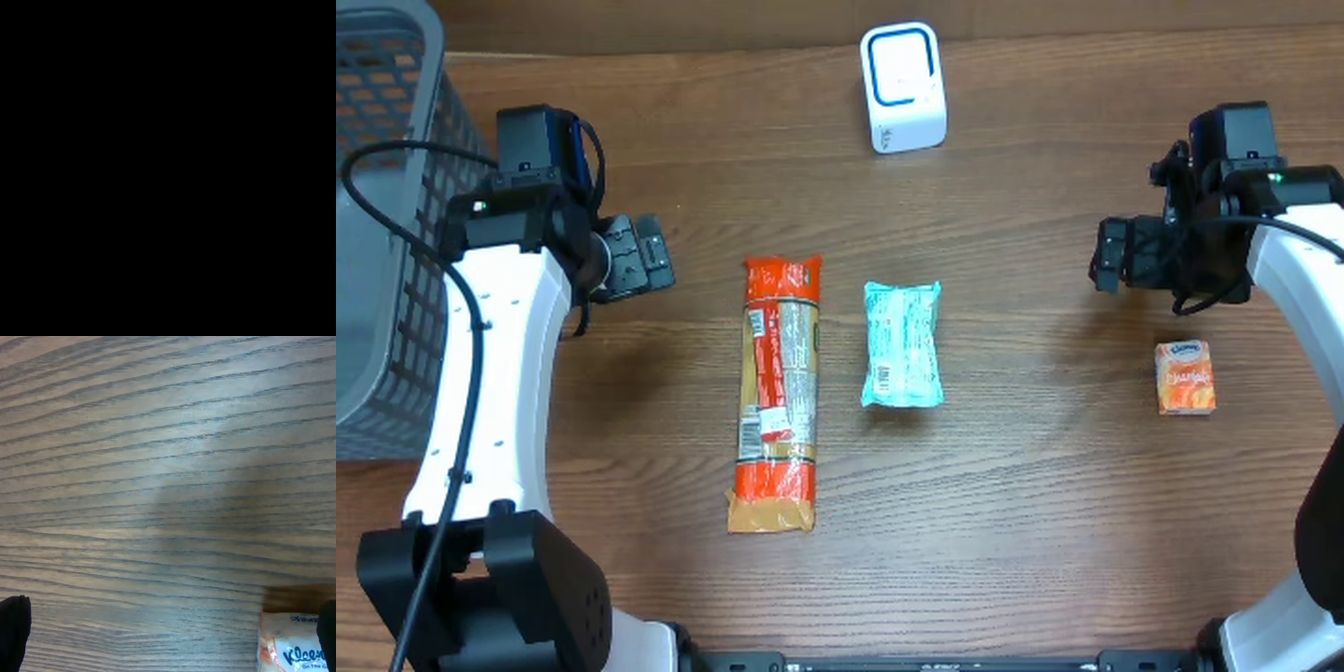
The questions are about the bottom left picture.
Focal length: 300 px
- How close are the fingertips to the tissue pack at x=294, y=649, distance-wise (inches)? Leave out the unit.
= 3.6
